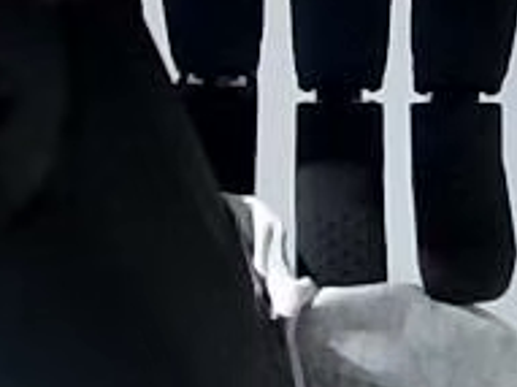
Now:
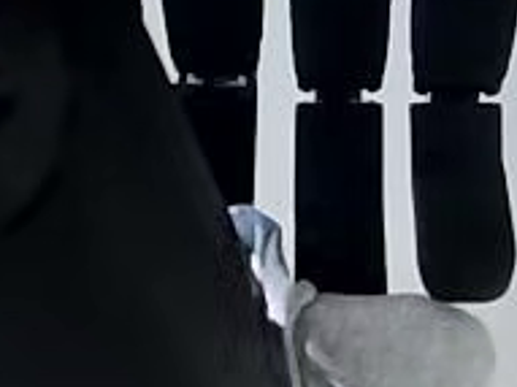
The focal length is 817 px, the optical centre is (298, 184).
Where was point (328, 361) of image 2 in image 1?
moved
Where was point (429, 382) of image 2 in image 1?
moved
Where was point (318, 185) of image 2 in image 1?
moved
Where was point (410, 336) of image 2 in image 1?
moved
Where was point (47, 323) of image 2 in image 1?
on the gripper
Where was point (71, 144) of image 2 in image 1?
on the gripper
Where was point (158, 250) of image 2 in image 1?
on the gripper
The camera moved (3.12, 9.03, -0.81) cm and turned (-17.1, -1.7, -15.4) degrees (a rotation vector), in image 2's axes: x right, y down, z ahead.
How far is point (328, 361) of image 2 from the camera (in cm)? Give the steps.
Match in image 1: it moved, so can't triangulate
Depth ≈ 11.8 cm
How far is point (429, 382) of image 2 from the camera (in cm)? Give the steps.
Match in image 1: it moved, so can't triangulate
Depth ≈ 11.9 cm
